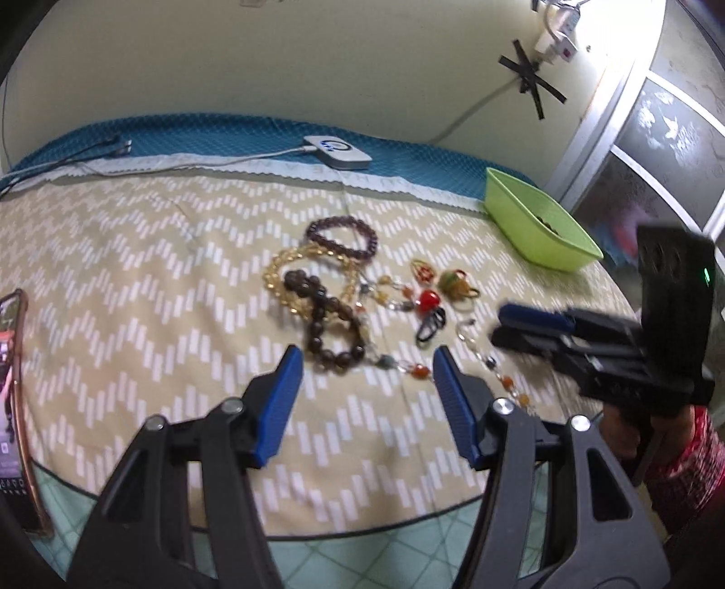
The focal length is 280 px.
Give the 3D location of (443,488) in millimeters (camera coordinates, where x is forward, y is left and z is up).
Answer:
(111, -40, -103)

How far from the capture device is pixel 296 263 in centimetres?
18.5

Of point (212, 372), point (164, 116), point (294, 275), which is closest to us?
point (212, 372)

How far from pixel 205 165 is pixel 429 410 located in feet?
0.984

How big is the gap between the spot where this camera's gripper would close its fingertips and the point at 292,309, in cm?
5.6

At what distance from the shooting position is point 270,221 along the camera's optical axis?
0.673ft

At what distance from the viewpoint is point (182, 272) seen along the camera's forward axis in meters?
0.150

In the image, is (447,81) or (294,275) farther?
(447,81)

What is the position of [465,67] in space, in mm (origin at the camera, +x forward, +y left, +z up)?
(342, -169, 371)

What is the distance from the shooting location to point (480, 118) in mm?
429

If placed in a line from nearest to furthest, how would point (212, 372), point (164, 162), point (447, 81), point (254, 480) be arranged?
point (254, 480)
point (212, 372)
point (164, 162)
point (447, 81)

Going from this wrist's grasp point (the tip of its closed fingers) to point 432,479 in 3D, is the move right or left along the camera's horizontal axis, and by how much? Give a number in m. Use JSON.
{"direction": "right", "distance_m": 0.034}

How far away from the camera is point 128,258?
13.9 centimetres

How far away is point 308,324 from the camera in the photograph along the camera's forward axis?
155 mm

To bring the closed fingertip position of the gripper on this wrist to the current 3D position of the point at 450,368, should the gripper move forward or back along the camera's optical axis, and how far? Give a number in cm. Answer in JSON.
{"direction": "back", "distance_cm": 3.1}

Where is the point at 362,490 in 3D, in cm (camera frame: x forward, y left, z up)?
(10.3, 0.1, -9.3)

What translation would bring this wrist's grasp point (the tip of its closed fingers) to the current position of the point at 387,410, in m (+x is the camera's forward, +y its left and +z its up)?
(0.004, -0.011, -0.029)

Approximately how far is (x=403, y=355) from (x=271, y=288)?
0.294 feet

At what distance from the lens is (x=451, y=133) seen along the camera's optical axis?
0.446m

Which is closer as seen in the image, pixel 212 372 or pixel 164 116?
pixel 212 372

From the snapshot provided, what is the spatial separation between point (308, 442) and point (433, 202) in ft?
0.940

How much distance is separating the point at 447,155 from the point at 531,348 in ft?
1.417

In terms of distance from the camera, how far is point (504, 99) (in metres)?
0.399

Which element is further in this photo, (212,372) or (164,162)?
(164,162)

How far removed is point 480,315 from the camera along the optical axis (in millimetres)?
204

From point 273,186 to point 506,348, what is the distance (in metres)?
0.236

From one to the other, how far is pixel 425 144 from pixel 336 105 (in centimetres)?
17.7
